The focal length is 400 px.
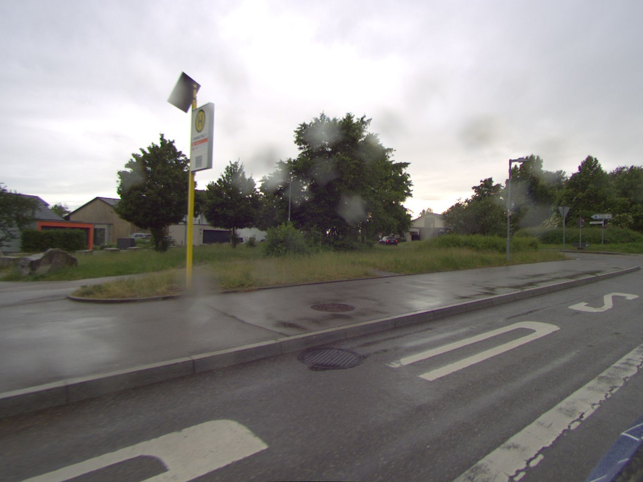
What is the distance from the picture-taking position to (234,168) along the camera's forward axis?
3281cm

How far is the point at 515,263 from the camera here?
1739 cm

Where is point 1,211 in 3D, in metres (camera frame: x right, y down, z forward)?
(-23.08, -2.04, 28.30)

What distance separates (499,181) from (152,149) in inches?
2163

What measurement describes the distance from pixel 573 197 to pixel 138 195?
43.6 metres

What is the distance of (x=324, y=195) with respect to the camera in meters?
23.0

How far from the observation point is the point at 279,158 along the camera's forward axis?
21751 millimetres

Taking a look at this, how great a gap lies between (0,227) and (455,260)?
33085 millimetres

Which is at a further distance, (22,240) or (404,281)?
(22,240)

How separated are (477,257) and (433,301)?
9.25 meters

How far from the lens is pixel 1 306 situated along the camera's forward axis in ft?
21.0

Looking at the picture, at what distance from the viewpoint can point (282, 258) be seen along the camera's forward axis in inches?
549

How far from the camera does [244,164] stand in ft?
109

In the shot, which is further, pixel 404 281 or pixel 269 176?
pixel 269 176

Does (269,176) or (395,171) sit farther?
(395,171)

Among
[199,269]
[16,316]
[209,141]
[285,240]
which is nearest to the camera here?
[16,316]

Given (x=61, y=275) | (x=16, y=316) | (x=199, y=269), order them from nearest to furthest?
(x=16, y=316) → (x=199, y=269) → (x=61, y=275)

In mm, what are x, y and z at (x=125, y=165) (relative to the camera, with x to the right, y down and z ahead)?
(-11092, -4109, 22339)

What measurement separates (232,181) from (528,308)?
2657 cm

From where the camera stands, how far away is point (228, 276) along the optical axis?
868 cm

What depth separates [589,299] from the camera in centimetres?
954

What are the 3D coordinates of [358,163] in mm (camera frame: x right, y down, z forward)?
(2021, -4059, 21714)

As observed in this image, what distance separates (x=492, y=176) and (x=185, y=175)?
5336 centimetres
